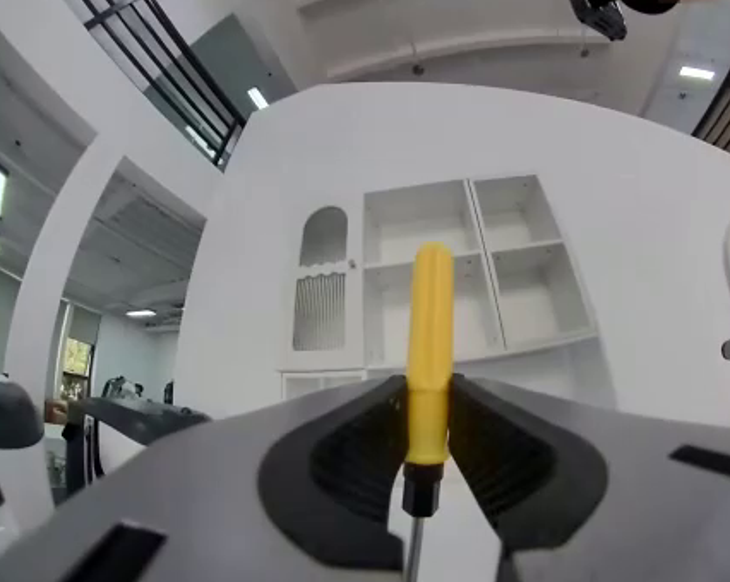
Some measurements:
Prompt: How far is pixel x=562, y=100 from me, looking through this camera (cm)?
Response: Pixel x=562, y=100 sits about 105.0 centimeters away.

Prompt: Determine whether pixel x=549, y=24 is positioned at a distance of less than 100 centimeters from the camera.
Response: No

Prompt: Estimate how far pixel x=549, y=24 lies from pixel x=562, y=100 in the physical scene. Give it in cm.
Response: Best guess: 382.0 centimeters.

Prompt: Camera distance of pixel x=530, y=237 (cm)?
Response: Close to 92.7 centimeters.

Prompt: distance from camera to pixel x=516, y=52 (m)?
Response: That's 2.812 meters.

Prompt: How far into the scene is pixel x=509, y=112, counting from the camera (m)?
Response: 1.163 meters from the camera.

